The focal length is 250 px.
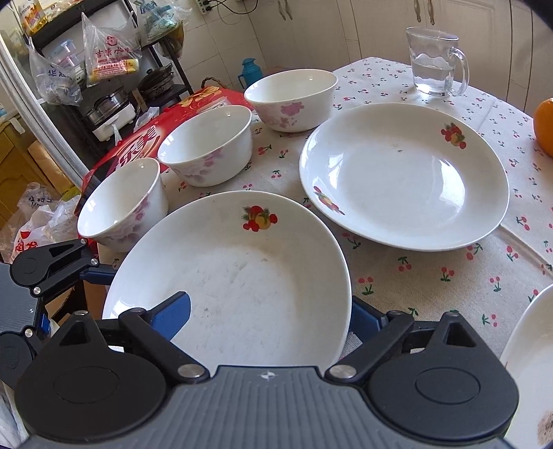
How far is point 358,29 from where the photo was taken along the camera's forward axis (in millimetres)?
878

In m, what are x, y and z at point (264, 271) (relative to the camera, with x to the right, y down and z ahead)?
(-0.002, 0.025, 0.185)

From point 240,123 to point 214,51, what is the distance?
1.586 m

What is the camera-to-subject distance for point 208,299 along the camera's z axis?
0.184 meters

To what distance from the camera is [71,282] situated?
171mm

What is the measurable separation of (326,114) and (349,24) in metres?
1.142

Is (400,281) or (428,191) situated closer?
(400,281)

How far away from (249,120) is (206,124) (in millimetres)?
81

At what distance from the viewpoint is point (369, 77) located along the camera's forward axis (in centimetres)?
34.5

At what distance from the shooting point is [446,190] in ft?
0.604

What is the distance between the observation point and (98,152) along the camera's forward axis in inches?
40.62

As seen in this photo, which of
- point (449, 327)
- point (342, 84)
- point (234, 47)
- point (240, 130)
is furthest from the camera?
point (234, 47)

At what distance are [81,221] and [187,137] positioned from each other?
0.158 metres

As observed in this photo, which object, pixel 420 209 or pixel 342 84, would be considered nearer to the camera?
pixel 420 209

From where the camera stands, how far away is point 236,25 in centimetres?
129.4

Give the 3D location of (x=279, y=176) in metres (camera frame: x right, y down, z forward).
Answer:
(0.011, -0.060, 0.252)

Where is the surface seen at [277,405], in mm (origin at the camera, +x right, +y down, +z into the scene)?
(2, 35, 45)

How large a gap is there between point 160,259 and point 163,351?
15.4 cm

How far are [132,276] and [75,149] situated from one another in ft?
4.380

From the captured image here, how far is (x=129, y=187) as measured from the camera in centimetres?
26.5

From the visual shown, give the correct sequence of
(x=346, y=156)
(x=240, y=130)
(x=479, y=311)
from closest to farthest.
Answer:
(x=479, y=311), (x=346, y=156), (x=240, y=130)

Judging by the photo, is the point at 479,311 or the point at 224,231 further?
the point at 224,231

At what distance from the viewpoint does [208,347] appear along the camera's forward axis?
0.161m
